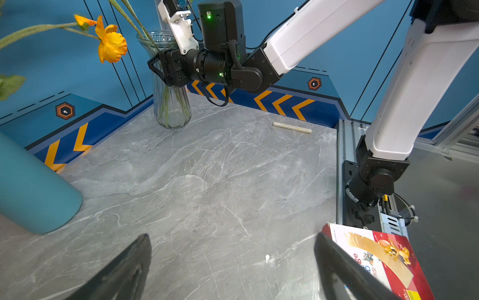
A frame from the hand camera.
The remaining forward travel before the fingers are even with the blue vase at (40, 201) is 18.3 centimetres.
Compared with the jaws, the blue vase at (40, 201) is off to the left.
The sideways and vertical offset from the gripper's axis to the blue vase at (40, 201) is 36.2 centimetres to the left and 14.1 centimetres down.
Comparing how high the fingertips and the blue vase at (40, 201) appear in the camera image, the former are lower.
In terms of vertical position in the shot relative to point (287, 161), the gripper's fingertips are further down.
